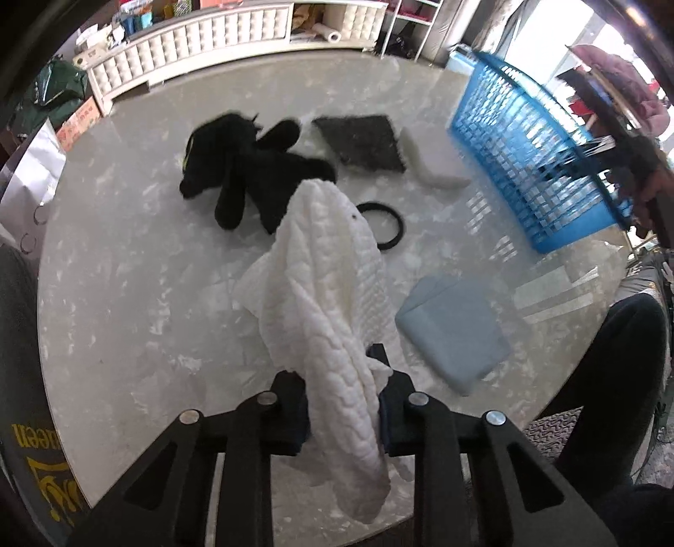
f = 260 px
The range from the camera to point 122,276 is 14.3cm.
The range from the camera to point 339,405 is 7.0cm.
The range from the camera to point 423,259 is 18.8cm.
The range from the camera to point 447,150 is 24.2cm.
